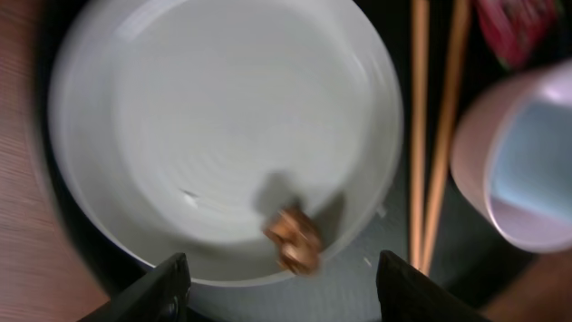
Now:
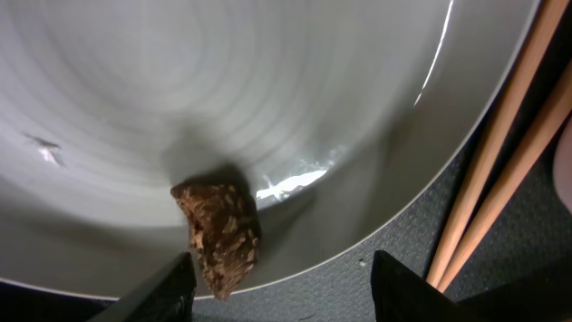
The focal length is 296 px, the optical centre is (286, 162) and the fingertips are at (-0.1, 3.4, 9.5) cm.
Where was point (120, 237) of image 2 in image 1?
[227, 250]
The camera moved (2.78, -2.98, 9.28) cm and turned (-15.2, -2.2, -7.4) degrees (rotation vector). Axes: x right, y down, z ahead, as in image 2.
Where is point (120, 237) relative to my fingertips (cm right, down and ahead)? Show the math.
Same point in image 1: (227, 250)
Lens distortion: small
Without the rotation = (227, 250) rotated by (15.2, 2.2, 7.4) degrees = (235, 162)
Parallax in x = 235 - 120 = 115 px
Pixels from centre = 235 - 286 = -51 px
Depth = (focal length × move right - pixels from centre × move ahead) / parallax = (296 × 2.78 - (-51) × 9.28) / 115 = (822.88 - (-473.28)) / 115 = 1296.16 / 115 = 11.3 cm
Right of the camera = (x - centre x) × depth / focal length = (120 - 286) × 11.3 / 296 = -6.3 cm
Down from the camera = (y - centre y) × depth / focal length = (237 - 162) × 11.3 / 296 = 2.9 cm
Offset = (right, down, depth) - fingertips = (-6.3, 2.9, 11.3) - (-0.1, 3.4, 9.5) = (-6.2, -0.5, 1.8) cm
Between the fingers? no
